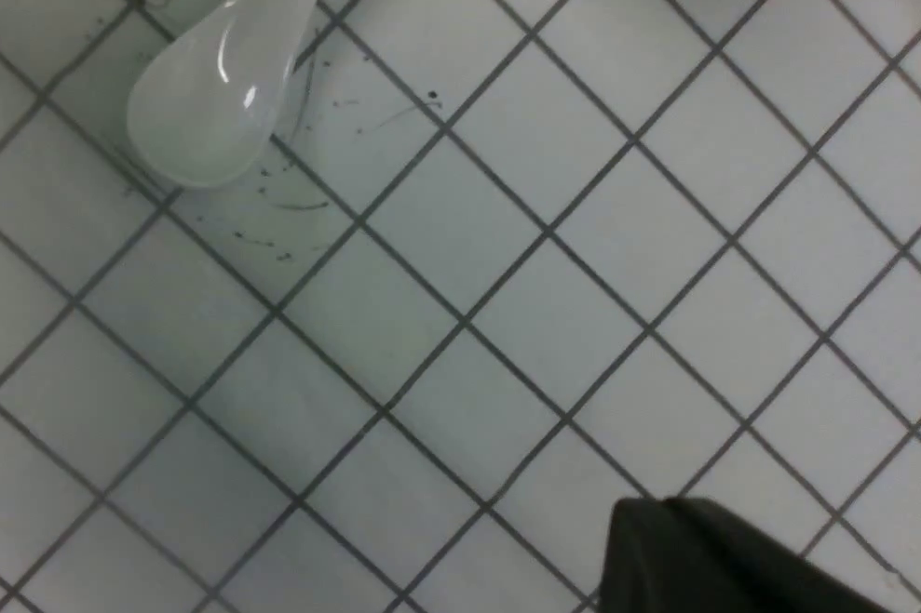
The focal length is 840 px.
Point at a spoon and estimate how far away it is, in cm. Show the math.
Location: (208, 91)
Edge pixels: (156, 58), (283, 100)
Span in pixels = sqrt((283 - 156)**2 + (100 - 58)**2) = 134 px
Physical span ~ 3.8 cm
Distance = focal length * physical span / span in pixels = 840 * 3.8 / 134 = 23.8 cm
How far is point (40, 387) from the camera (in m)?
0.262
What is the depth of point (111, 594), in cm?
26.8
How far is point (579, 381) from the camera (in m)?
0.282
